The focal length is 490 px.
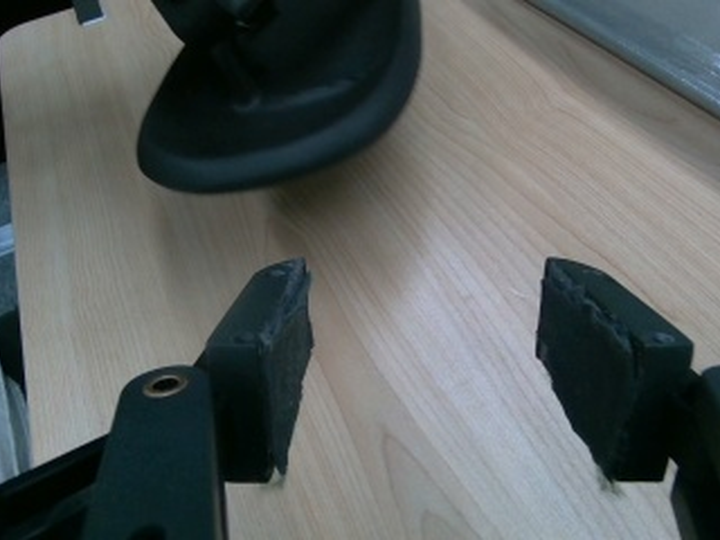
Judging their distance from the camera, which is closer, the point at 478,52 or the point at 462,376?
the point at 462,376

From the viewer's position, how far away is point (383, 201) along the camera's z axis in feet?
0.837

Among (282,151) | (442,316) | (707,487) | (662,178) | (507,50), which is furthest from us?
(507,50)

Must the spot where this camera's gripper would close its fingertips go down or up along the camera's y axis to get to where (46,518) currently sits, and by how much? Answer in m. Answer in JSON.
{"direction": "down", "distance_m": 0.023}

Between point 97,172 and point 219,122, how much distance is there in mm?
132

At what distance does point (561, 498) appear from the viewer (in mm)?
166

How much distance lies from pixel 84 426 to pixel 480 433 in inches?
6.30

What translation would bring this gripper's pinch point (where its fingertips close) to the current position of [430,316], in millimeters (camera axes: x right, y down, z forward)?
(16, 14, 101)

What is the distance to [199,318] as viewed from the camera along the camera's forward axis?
229 mm

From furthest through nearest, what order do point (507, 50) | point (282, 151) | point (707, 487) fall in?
point (507, 50), point (282, 151), point (707, 487)

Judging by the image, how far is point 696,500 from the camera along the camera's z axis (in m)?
0.062

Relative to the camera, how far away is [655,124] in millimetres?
263

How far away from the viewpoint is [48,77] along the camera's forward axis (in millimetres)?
367

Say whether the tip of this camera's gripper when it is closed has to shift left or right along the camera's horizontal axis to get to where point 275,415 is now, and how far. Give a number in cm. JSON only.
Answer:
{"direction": "left", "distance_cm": 2.7}

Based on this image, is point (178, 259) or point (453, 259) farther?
point (178, 259)

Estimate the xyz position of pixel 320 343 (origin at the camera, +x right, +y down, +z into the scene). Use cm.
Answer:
(-1.7, 3.2, 21.3)

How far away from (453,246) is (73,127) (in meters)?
0.263

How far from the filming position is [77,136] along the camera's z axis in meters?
0.321

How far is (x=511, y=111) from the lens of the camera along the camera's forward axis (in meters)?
0.283

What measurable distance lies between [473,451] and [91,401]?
15.9 centimetres

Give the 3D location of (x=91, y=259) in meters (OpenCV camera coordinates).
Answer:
(-0.138, -0.005, 0.258)

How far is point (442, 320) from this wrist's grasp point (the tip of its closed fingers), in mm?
103

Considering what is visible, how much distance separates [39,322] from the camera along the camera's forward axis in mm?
240

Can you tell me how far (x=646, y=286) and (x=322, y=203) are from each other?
160mm

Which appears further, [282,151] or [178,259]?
[178,259]

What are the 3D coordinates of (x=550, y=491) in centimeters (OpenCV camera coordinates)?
(6.7, 7.8, 16.7)
